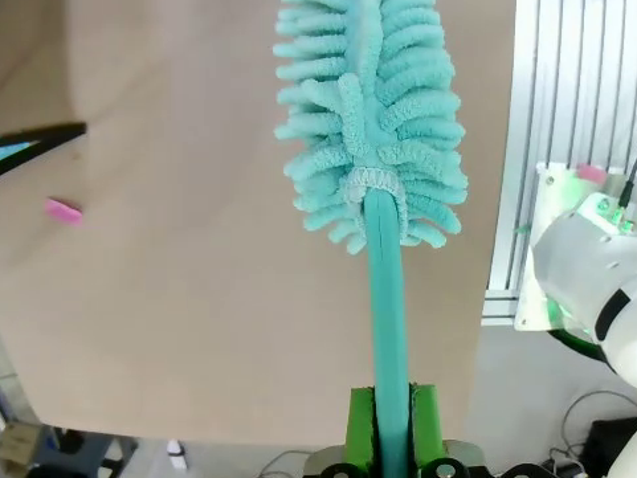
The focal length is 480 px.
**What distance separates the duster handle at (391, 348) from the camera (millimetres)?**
125 millimetres

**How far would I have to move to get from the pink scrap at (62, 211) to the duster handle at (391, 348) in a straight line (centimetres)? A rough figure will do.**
44 centimetres

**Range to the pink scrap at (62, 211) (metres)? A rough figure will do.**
0.46 metres

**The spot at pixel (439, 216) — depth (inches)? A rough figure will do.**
6 inches

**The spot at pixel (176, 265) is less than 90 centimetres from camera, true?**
Yes

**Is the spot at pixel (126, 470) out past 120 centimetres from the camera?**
Yes

